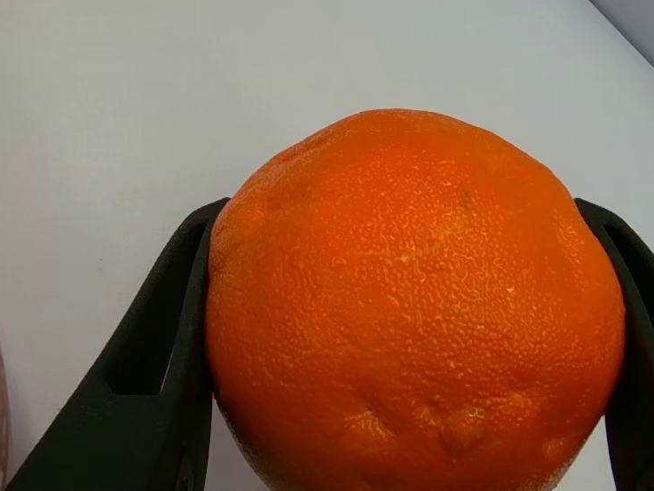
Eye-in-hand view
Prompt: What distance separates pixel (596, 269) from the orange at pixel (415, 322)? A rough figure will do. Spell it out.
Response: Three centimetres

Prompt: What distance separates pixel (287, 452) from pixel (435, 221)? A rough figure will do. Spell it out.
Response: Four centimetres

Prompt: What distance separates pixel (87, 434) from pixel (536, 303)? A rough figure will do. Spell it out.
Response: Six centimetres

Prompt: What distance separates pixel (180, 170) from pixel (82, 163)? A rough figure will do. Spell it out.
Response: Three centimetres

